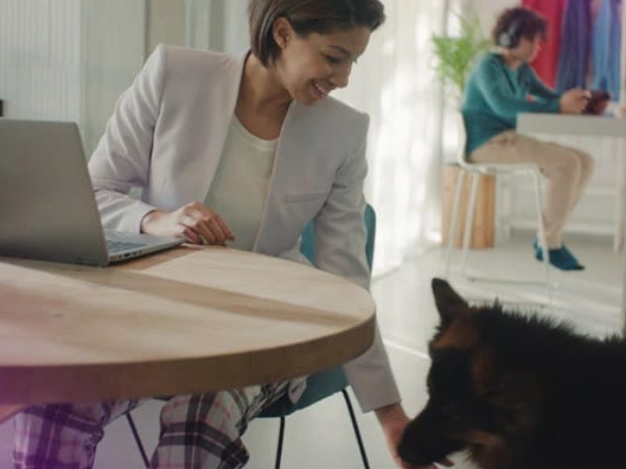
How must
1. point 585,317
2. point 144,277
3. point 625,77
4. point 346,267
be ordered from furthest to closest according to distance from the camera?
point 625,77 > point 585,317 > point 346,267 > point 144,277

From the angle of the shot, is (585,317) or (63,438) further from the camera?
(585,317)

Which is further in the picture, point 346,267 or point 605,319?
point 605,319

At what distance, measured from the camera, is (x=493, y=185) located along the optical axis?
22.1 feet

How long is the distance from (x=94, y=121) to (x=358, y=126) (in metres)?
1.84

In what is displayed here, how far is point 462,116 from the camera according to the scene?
212 inches

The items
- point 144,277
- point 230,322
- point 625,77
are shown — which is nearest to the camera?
point 230,322

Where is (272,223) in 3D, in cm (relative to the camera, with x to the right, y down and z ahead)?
(-7, -2, 182)

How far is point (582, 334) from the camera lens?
1.68 m

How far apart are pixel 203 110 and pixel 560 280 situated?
403 cm

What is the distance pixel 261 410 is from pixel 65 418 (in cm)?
33

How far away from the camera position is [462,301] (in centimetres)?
158

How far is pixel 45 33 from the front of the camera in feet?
12.7

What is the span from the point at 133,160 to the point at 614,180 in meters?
5.66

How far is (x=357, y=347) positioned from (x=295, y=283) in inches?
10.3

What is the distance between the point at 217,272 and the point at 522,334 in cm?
49

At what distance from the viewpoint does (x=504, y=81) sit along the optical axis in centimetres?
545

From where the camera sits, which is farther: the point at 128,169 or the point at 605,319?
the point at 605,319

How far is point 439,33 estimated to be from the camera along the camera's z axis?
6.98 meters

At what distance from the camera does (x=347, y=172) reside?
1.91 metres

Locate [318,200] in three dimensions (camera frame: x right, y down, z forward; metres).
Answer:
(0.01, -0.06, 1.87)

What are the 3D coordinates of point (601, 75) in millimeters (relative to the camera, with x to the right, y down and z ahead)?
(1965, -1085, 6931)

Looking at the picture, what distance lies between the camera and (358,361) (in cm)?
161
